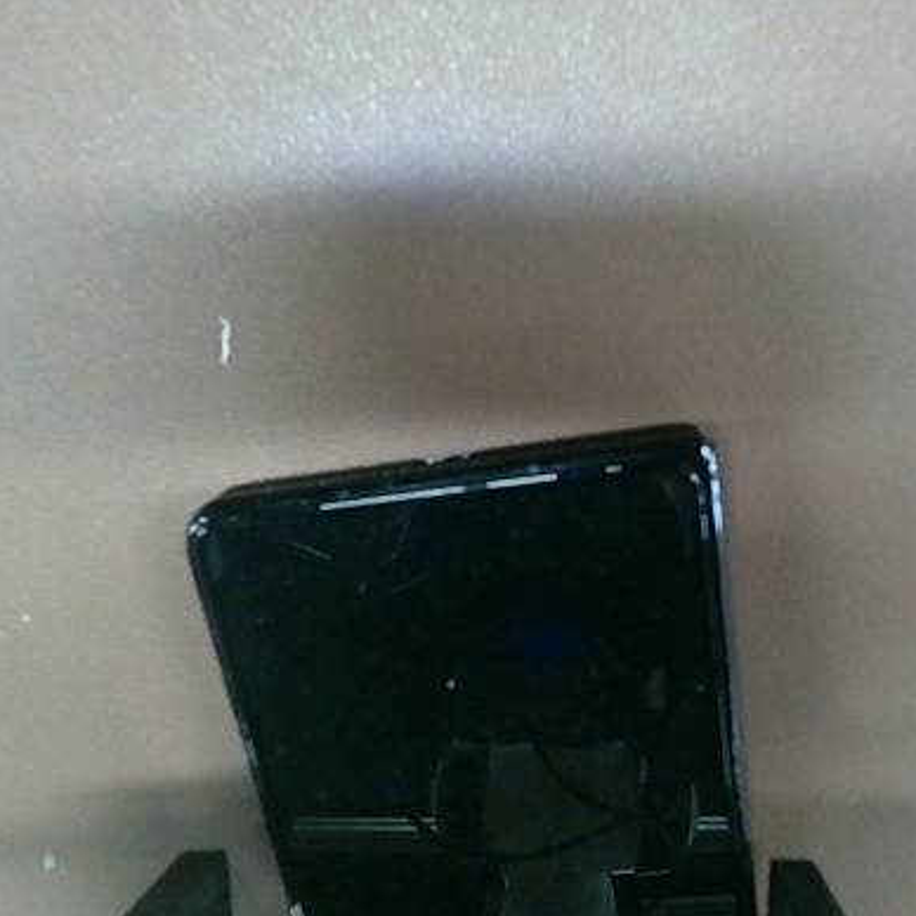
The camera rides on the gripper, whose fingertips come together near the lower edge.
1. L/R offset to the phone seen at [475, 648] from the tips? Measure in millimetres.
Left 2 millimetres
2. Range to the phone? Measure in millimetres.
127 millimetres
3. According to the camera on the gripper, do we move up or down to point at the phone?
Up
